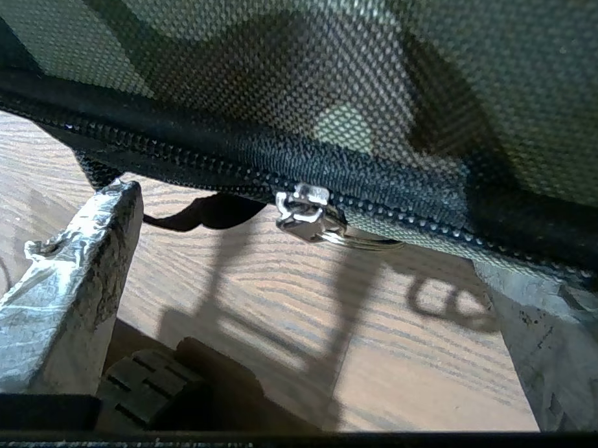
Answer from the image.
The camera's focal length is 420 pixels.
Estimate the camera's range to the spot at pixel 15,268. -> About 438 mm.
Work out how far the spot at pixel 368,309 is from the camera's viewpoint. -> It's about 261 mm away.
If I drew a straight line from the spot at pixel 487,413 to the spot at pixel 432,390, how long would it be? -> The distance is about 31 mm.
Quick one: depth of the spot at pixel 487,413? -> The depth is 251 mm.
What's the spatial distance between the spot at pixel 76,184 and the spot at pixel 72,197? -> Best guess: 15 mm.
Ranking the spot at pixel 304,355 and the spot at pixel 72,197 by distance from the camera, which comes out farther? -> I think the spot at pixel 72,197.
